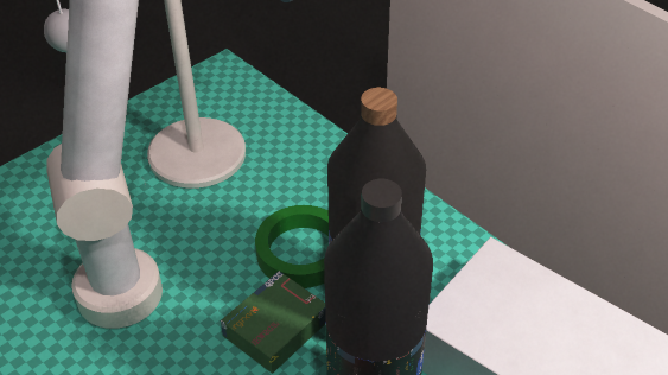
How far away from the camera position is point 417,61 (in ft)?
5.13

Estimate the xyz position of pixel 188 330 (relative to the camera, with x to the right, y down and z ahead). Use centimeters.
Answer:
(-15.3, 15.1, 95.8)

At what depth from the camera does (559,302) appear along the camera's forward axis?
0.89 m

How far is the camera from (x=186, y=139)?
3.763 ft

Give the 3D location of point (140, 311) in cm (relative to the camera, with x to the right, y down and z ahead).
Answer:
(-20.1, 13.0, 95.4)

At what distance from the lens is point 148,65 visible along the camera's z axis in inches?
110.19

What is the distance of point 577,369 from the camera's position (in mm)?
830

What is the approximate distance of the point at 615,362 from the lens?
83.5 cm

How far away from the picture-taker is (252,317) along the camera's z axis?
36.74 inches

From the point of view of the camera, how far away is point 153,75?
2766 mm

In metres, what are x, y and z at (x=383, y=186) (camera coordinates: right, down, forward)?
(0.037, 0.000, 0.669)

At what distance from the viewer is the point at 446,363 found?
877mm
